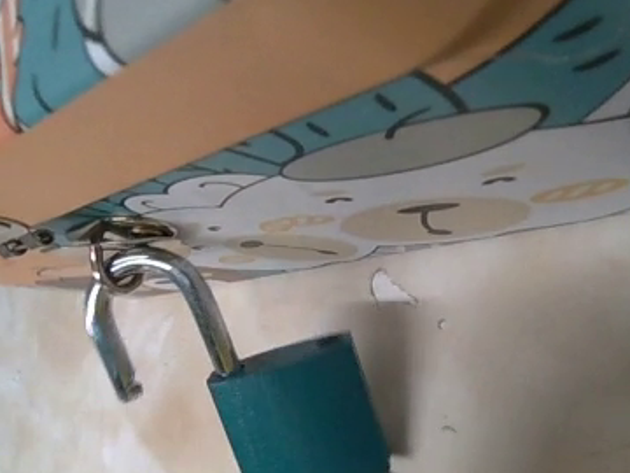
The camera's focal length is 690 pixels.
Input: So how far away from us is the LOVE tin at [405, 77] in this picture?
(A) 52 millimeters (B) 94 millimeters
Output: (A)
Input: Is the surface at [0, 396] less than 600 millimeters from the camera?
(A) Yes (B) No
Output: (A)
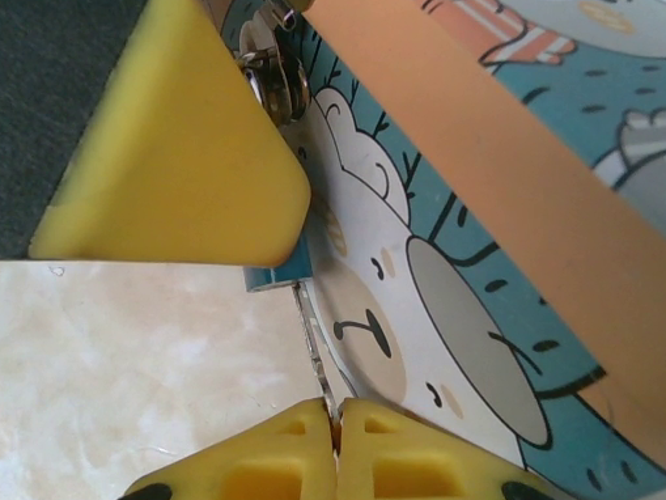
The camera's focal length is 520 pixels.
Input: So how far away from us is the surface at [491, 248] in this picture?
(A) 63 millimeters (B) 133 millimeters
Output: (A)
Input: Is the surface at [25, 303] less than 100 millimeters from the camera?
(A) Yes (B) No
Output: (B)
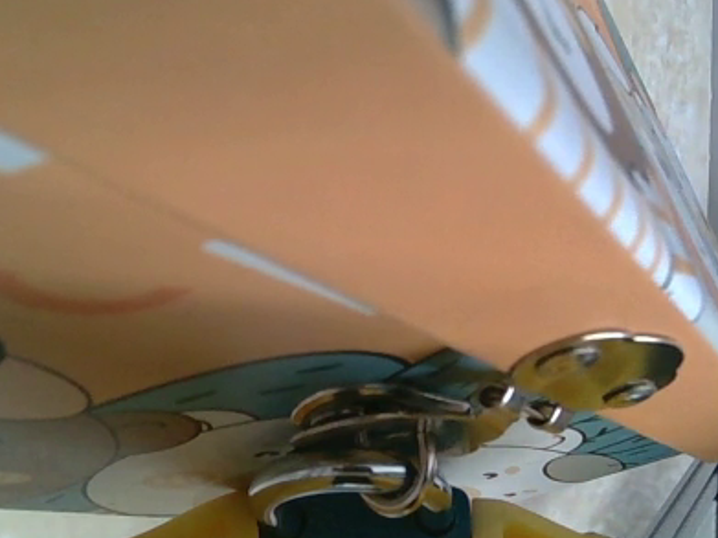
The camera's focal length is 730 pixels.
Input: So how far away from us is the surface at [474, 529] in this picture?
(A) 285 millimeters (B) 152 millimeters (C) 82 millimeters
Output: (C)
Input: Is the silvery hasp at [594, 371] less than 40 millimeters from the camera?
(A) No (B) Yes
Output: (A)
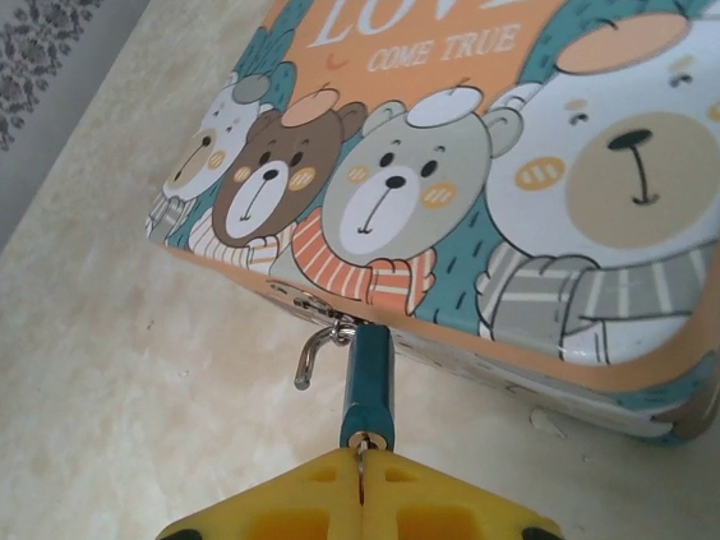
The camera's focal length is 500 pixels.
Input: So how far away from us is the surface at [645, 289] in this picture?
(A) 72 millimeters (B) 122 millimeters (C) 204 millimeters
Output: (A)
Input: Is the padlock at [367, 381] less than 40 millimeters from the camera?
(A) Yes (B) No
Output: (B)
